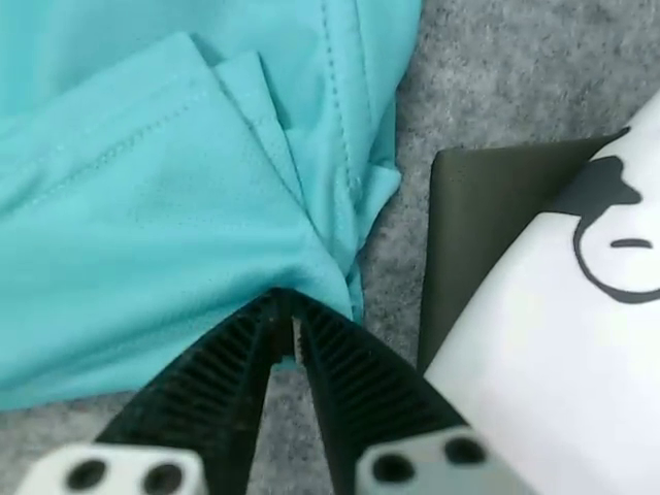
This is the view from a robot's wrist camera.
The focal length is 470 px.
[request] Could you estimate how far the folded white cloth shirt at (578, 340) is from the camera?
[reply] 11.4 centimetres
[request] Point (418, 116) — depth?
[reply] 14.0 centimetres
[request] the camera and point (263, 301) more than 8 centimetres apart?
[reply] yes
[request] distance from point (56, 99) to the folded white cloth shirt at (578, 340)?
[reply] 14.4 centimetres
